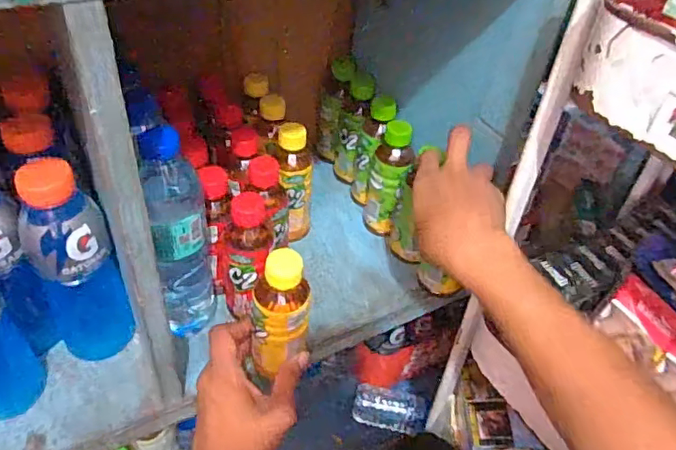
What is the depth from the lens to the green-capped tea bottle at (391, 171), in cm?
63.3
